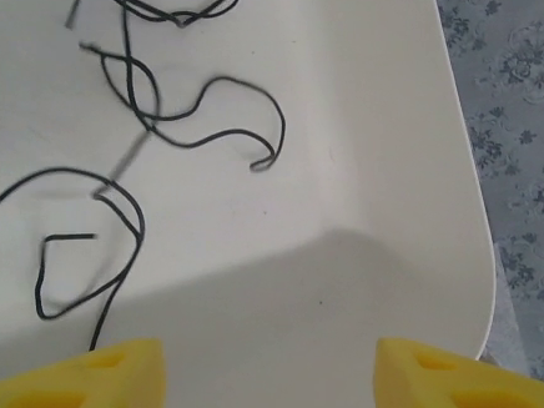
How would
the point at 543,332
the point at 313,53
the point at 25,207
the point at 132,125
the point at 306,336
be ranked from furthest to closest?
1. the point at 543,332
2. the point at 313,53
3. the point at 306,336
4. the point at 132,125
5. the point at 25,207

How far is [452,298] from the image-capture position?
23.0cm

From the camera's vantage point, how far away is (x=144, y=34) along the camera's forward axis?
212 mm

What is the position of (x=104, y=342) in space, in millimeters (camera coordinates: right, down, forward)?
(-64, 52, 186)

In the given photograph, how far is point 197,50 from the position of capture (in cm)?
22.9

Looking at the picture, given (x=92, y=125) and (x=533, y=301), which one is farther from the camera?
(x=533, y=301)

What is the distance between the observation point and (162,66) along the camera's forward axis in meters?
0.22

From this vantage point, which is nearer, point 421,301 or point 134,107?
point 134,107

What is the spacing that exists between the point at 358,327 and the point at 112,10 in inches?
7.11

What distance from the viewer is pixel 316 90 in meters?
0.27

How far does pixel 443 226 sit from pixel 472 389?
17.3 cm

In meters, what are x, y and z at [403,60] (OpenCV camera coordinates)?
(0.064, -0.070, 0.236)

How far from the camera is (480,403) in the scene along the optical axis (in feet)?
0.24

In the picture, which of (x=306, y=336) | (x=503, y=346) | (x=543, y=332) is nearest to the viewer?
(x=306, y=336)

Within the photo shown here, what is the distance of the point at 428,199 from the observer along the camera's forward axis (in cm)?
24.0

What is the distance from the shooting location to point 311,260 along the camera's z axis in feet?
0.84

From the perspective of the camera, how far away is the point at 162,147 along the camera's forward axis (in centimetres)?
21.2

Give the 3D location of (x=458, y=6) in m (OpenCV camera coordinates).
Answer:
(0.169, -0.178, 0.436)

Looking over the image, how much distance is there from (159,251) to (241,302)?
47 mm

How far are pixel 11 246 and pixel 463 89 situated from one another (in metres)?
0.41

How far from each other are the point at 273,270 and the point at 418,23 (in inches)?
5.37

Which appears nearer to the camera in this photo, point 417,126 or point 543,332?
point 417,126

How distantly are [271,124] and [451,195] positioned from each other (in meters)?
0.10
